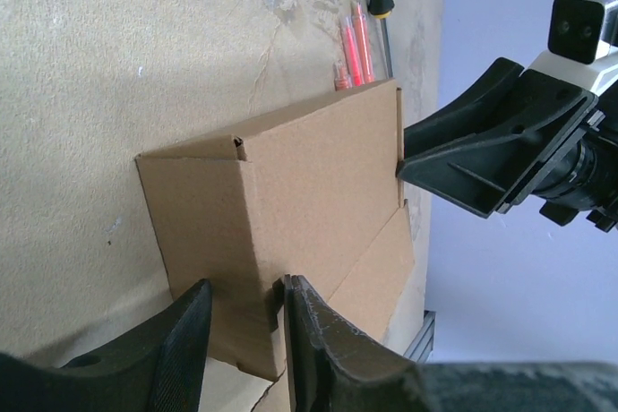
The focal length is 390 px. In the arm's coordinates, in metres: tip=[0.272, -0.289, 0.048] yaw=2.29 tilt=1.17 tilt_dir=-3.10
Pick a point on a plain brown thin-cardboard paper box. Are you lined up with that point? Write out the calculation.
Plain brown thin-cardboard paper box: pixel (273, 194)
Going straight down, the gripper lands at: (252, 281)
Error right in the picture: about -0.004 m
Error up in the picture: about 0.033 m
Picture right, in the arm's axes = (cos(yaw), sin(yaw)) = (cos(2.29), sin(2.29)) = (-0.659, 0.752)
Picture up, in the arm's axes = (-sin(yaw), cos(yaw)) = (-0.752, -0.659)
Move = error right * picture right + error up * picture up = -0.004 * (-0.659, 0.752) + 0.033 * (-0.752, -0.659) = (-0.022, -0.025) m
New position = tip + move = (0.272, -0.289) + (-0.022, -0.025) = (0.250, -0.314) m
Distance to move = sqrt((-0.022)^2 + (-0.025)^2) = 0.033 m
Lined up (within 0.02 m)? 0.033 >= 0.02, so no
